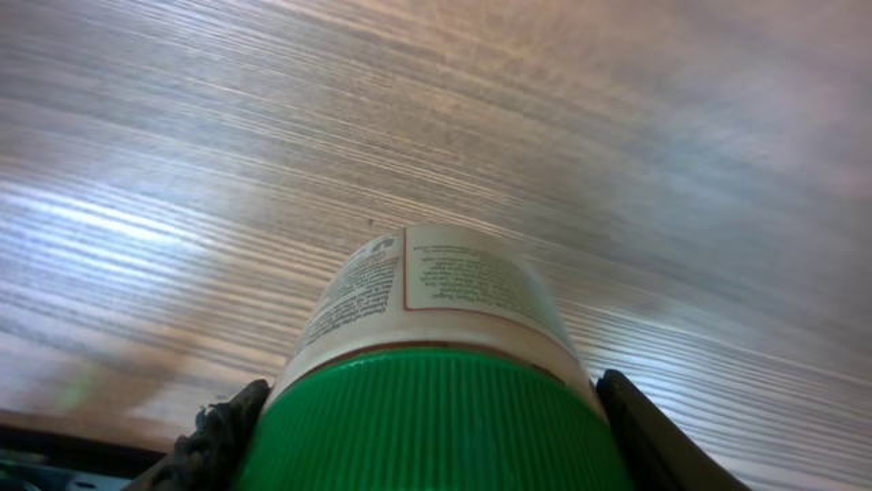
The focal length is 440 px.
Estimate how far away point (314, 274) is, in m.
0.282
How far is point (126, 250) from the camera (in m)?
0.272
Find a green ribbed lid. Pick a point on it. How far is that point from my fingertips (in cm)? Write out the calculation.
Where the fingertips would meet: pixel (434, 402), depth ~ 9.5 cm
Green ribbed lid: pixel (413, 418), depth ~ 6.1 cm
Forward = object depth - fingertip depth = 6.1 - 9.5 = -3.4 cm
Right of the fingertips ~ -0.3 cm
Down from the fingertips ~ -1.0 cm
Straight-line distance = sqrt(forward**2 + right**2 + down**2) = sqrt((-3.4)**2 + (-0.3)**2 + (-1.0)**2) = 3.6 cm
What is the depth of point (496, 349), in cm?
7.3
